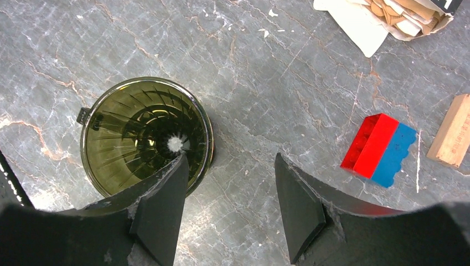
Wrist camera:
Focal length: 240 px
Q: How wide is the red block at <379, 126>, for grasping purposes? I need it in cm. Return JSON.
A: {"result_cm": 3.3}
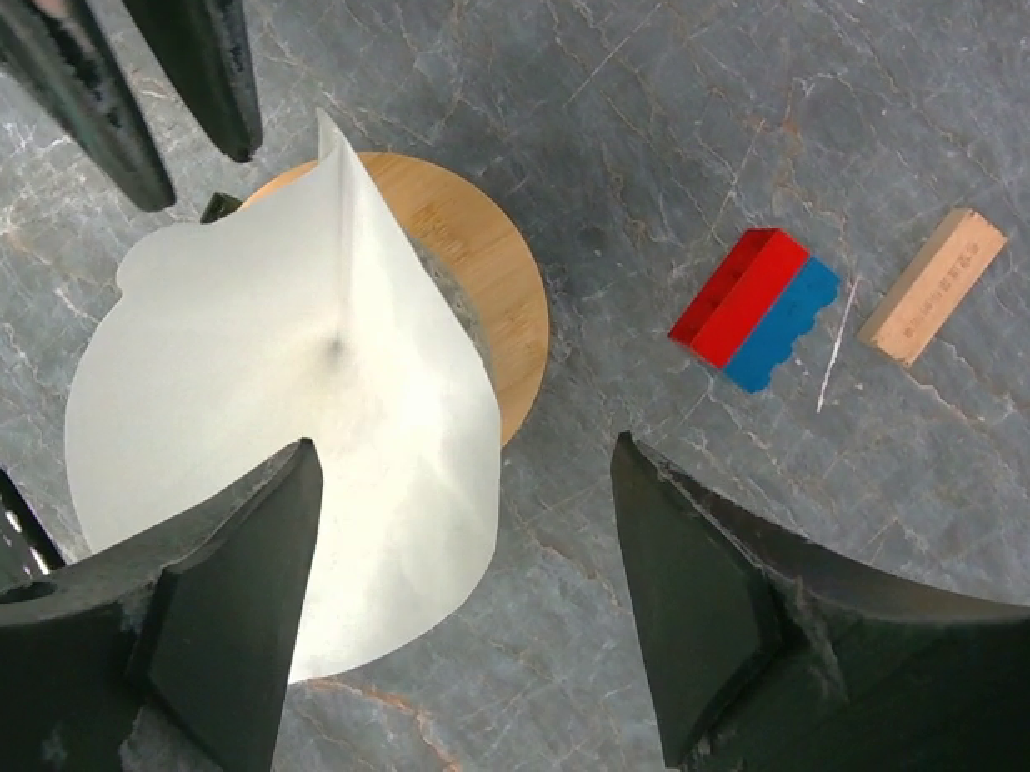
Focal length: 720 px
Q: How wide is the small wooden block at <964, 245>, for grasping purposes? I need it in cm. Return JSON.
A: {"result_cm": 2.8}
